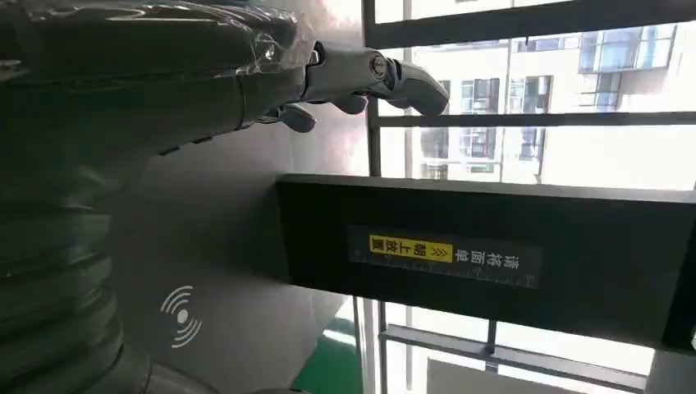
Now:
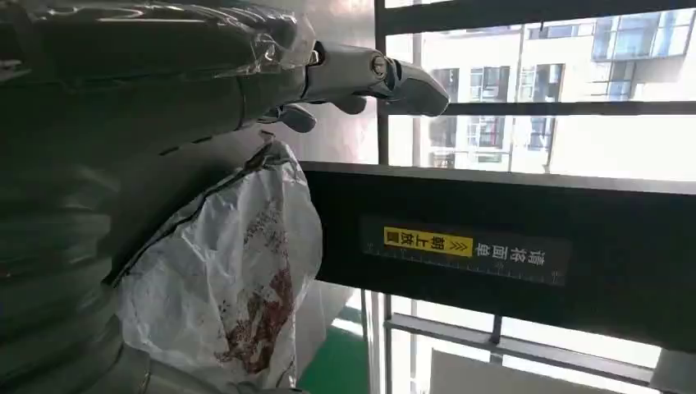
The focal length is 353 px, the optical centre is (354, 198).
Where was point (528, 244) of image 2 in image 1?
[502, 249]
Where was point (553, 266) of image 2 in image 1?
[527, 270]
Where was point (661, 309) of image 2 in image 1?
[626, 308]
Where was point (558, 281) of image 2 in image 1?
[532, 283]
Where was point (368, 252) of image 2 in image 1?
[355, 259]
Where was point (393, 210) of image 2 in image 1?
[378, 219]
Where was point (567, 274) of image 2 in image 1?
[540, 277]
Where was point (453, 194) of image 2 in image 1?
[433, 204]
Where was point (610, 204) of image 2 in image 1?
[576, 211]
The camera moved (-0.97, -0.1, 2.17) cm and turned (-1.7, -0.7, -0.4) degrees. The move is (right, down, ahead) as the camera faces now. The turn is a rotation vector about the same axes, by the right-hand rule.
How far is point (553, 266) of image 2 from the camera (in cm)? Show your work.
Same point in image 1: (527, 270)
Lens distortion: small
Without the rotation = (527, 270) rotated by (1.7, 0.7, 0.4) degrees = (531, 261)
Disparity in x = 531 - 553 = -22 px
Pixels from centre = 531 - 354 = 177 px
Depth = (focal length * move right - pixels from centre * move ahead) / disparity = (353 * (-0.97) - 177 * 2.17) / (-22) = (-342.41 - 384.09) / (-22) = -726.5 / (-22) = 33.0 cm
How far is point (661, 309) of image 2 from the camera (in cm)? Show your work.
Same point in image 1: (626, 308)
Lens distortion: small
Without the rotation = (626, 308) rotated by (1.7, 0.7, 0.4) degrees = (630, 299)
Disparity in x = 630 - 661 = -31 px
Pixels from centre = 630 - 354 = 276 px
Depth = (focal length * move right - pixels from centre * move ahead) / disparity = (353 * (-0.97) - 276 * 2.17) / (-31) = (-342.41 - 598.92) / (-31) = -941.33 / (-31) = 30.4 cm
